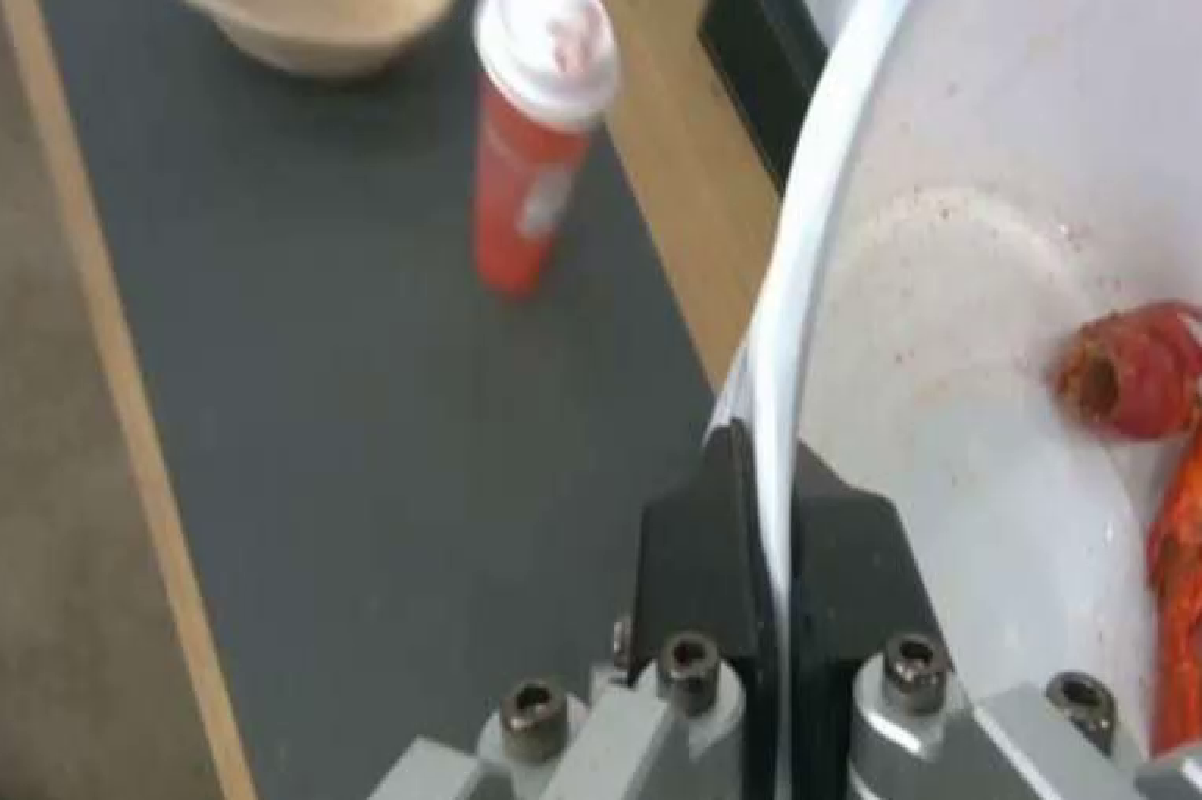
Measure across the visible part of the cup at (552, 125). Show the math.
Actual size ≈ 7.7 cm
Endpoints: (480, 125), (597, 125)
Size in the image = 597 - 480 = 117 px
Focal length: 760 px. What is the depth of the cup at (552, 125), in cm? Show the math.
Depth = focal length × actual size / size in the image = 760 × 7.7 / 117 = 50.0 cm
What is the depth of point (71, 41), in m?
0.550
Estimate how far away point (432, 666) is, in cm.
52.3
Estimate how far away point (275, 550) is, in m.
0.508
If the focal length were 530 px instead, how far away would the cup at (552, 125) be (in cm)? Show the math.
Depth = focal length × actual size / size in the image = 530 × 7.7 / 117 = 34.9 cm
